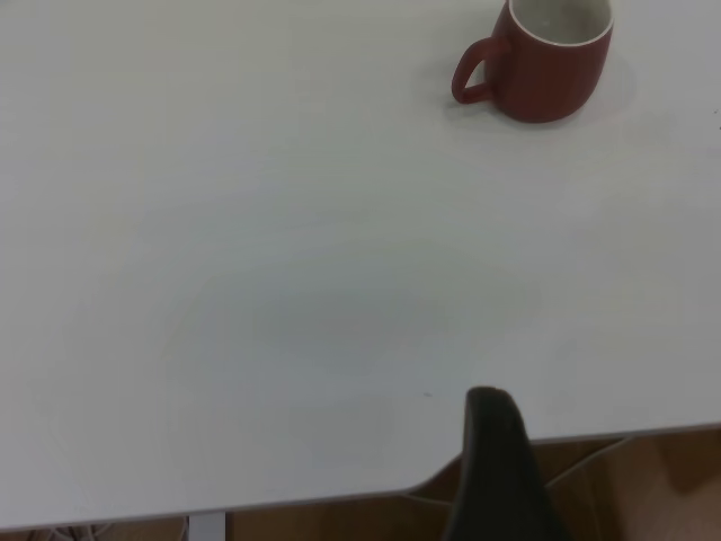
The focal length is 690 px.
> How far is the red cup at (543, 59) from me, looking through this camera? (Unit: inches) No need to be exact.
20 inches or so.
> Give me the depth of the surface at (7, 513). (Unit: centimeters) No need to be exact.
45 centimeters or so.
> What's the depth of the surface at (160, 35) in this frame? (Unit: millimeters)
Estimated at 626 millimeters.
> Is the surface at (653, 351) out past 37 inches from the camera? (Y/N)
N
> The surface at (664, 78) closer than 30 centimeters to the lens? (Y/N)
N
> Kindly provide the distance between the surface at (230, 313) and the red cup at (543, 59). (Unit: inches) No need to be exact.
Around 12 inches.
